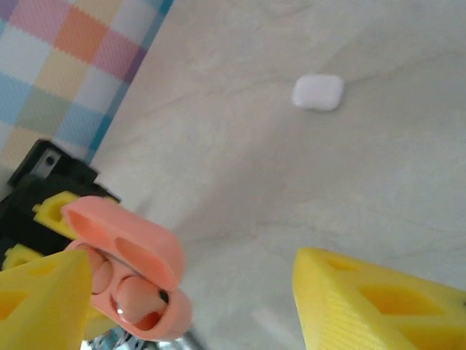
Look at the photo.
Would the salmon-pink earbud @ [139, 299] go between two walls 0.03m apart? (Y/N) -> Y
